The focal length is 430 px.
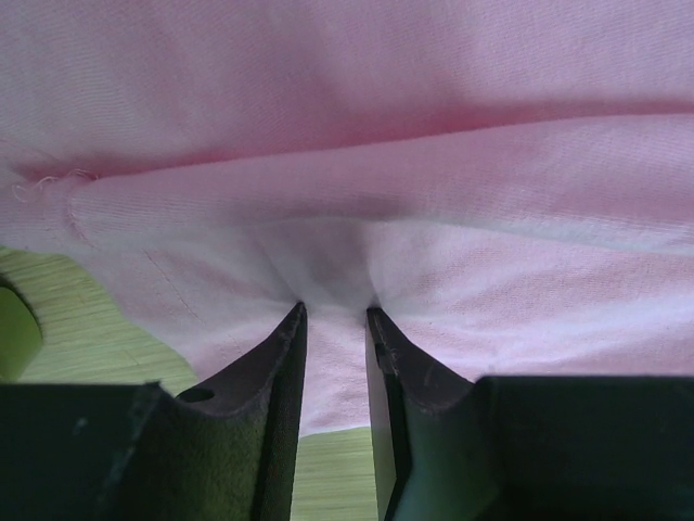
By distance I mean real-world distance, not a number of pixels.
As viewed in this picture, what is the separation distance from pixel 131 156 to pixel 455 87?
91 mm

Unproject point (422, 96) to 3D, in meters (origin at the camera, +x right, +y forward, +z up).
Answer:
(0.019, 0.106, 0.042)

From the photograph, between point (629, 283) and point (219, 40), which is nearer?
point (219, 40)

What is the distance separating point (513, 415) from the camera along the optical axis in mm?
34

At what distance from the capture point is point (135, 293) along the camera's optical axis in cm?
14.8

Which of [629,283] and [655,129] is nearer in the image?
[655,129]

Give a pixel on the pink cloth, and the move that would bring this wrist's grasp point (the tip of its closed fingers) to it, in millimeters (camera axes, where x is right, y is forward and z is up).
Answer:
(358, 109), offset (6, -40, 58)

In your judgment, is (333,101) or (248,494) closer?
(248,494)

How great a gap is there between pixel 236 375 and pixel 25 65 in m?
0.094

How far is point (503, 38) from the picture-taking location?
9.4cm

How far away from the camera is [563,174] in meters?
0.110

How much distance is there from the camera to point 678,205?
0.111 m

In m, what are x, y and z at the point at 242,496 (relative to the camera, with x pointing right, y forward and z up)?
(-0.016, 0.062, -0.034)

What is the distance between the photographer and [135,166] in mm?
124

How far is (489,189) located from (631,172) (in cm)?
3.8

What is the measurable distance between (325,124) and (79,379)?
0.172 m

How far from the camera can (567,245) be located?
127mm

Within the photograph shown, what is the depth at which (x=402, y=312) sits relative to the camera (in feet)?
0.471
